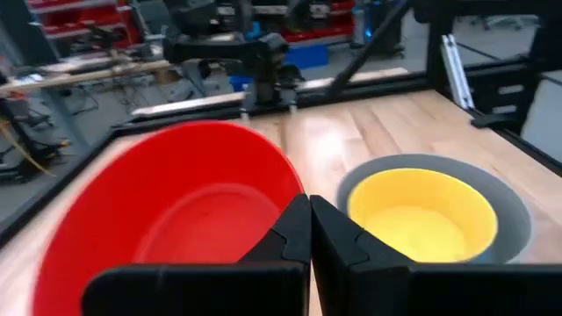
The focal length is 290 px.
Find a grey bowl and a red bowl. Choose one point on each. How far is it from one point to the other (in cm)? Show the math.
Grey bowl: at (512, 240), depth ≈ 22.0 cm
Red bowl: at (186, 201), depth ≈ 17.2 cm
Difference across the image ≈ 24.0 cm
Depth difference = 22.0 - 17.2 = 4.8 cm
Straight-line distance = √(difference across the image² + depth difference²) = √(24.0² + 4.8²) = 24.5 cm
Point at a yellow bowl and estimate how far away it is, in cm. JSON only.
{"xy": [424, 211], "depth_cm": 29.4}
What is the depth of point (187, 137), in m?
0.16
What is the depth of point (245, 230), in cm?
15.4
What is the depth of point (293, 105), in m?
0.62
